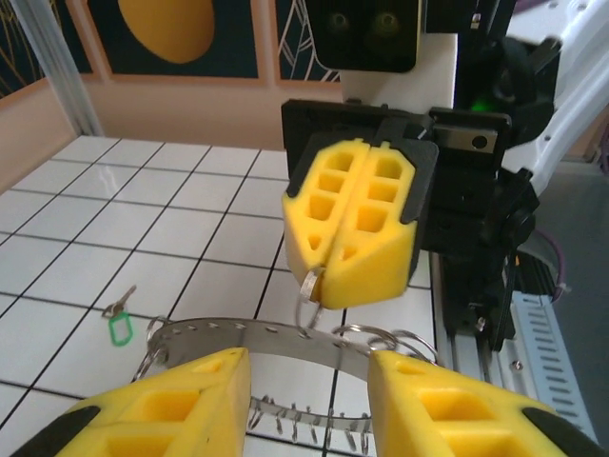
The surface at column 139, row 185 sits 64.1cm from the camera.
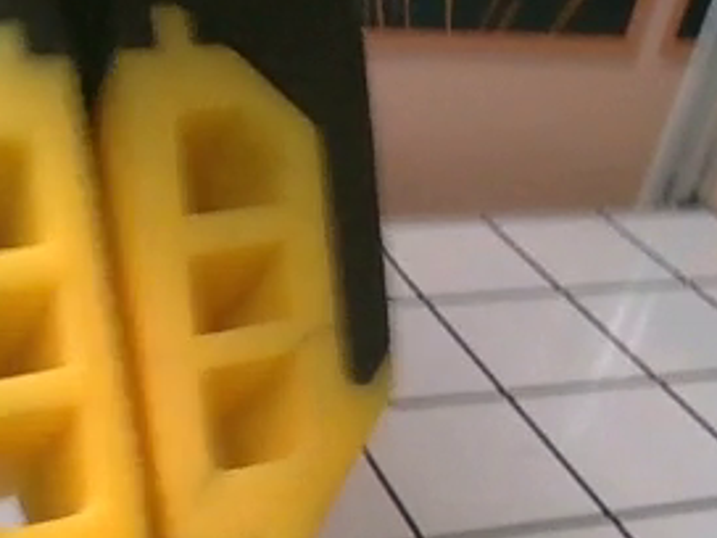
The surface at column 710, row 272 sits 77.7cm from the camera.
